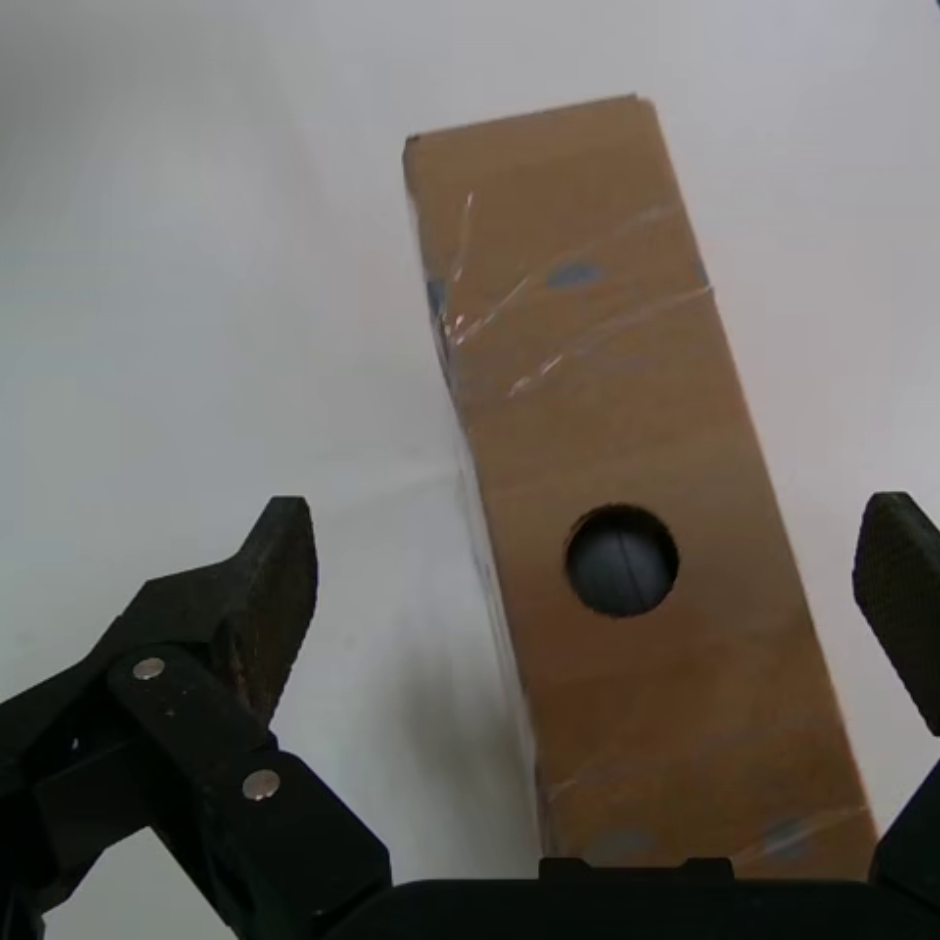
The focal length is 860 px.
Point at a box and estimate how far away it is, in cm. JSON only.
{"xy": [694, 758], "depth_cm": 14.4}
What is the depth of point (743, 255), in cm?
40.5
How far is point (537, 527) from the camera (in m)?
0.151
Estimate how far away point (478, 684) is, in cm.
36.0
